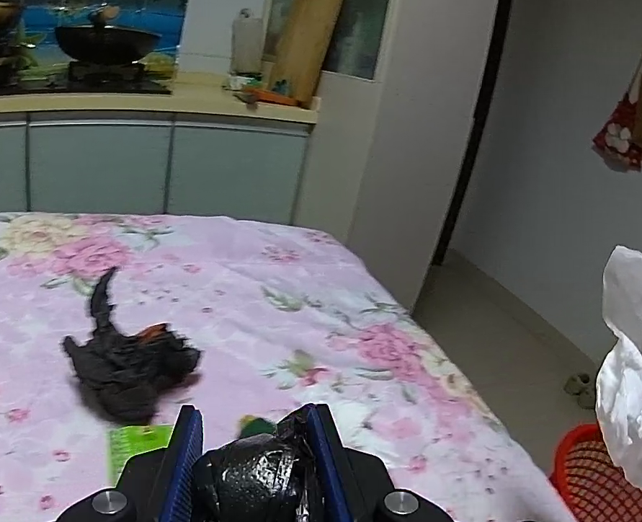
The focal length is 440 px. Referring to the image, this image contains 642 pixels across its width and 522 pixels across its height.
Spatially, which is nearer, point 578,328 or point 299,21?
point 299,21

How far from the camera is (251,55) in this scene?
144.0cm

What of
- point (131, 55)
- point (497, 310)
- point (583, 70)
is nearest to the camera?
point (131, 55)

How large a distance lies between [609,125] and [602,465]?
1.759 m

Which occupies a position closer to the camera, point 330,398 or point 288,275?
point 330,398

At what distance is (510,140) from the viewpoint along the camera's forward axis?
217.4 centimetres

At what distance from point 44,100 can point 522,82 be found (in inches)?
85.10

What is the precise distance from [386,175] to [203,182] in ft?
1.533

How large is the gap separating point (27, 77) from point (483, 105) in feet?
6.957

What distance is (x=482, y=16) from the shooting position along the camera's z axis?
959mm

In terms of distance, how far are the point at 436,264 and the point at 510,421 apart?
126.2 cm

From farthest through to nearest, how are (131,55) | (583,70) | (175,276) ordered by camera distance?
1. (583,70)
2. (131,55)
3. (175,276)

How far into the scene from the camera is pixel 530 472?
10.82 inches

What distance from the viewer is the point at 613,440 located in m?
0.141

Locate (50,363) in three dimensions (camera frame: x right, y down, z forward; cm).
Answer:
(-18.5, 6.8, 25.8)

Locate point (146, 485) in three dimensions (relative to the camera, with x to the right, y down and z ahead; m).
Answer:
(-0.033, 0.044, 0.074)

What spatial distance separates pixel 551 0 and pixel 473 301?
1671mm

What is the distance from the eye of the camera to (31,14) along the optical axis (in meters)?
1.092

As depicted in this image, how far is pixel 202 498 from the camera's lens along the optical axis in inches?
3.27

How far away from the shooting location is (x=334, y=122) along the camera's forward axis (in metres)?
1.112

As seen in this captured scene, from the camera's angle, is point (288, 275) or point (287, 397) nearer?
point (287, 397)

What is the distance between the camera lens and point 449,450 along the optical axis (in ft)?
0.917

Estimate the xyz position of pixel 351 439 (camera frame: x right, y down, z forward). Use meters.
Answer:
(0.022, 0.112, 0.267)
